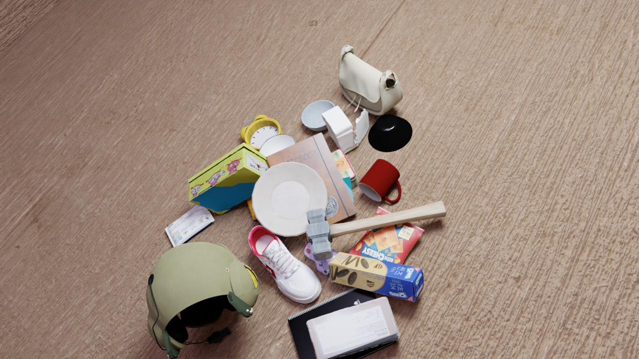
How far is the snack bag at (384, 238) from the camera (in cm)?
107.6
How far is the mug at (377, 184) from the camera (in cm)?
115.6
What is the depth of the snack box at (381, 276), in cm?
101.1
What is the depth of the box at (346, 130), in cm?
126.4
